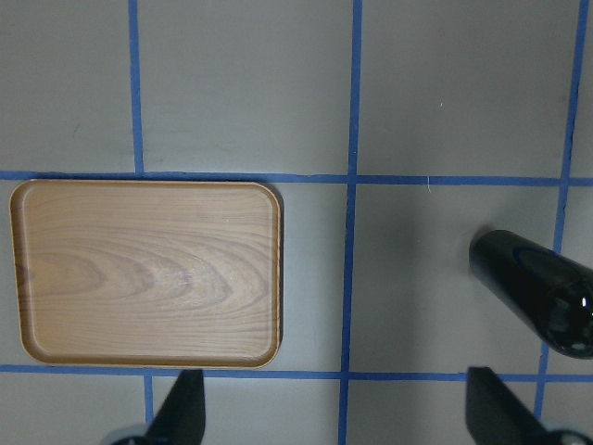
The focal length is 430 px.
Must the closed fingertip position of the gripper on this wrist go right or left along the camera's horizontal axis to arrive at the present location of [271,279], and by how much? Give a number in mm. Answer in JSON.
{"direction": "left", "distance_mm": 46}

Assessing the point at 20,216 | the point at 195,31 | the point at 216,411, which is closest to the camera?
the point at 195,31

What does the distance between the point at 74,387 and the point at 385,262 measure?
16.34 inches

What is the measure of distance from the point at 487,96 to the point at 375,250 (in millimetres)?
212

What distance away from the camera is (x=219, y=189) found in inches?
19.39

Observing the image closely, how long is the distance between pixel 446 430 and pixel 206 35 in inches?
21.75

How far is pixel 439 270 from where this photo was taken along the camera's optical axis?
0.508 m

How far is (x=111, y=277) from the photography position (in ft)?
1.672

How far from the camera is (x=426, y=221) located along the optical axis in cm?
49.9

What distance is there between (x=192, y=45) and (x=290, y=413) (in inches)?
17.73

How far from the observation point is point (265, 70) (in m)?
0.473

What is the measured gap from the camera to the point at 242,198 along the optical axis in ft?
1.620

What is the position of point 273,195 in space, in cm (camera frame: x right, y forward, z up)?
(-3.0, 48.3, 3.0)

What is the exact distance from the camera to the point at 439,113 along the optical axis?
0.479 meters

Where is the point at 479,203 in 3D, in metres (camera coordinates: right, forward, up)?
(0.207, 0.495, 0.021)

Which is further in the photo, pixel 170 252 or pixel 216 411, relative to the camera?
pixel 216 411

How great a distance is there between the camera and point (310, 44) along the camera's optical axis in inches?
18.46

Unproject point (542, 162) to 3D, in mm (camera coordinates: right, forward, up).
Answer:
(275, 487, 67)

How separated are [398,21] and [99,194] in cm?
38.7

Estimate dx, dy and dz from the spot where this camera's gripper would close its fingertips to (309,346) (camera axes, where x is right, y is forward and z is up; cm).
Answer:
(0.0, 36.2, -9.3)

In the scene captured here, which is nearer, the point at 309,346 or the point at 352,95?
the point at 352,95

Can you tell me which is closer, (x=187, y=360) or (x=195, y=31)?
(x=195, y=31)

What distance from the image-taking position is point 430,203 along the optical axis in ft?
1.625

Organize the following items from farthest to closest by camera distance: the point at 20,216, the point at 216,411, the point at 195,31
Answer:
1. the point at 216,411
2. the point at 20,216
3. the point at 195,31

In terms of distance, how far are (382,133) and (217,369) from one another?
344mm

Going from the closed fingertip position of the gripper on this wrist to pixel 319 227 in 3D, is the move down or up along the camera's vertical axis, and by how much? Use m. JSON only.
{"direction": "up", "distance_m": 0.052}

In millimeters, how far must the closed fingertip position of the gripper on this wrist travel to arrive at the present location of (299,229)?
344
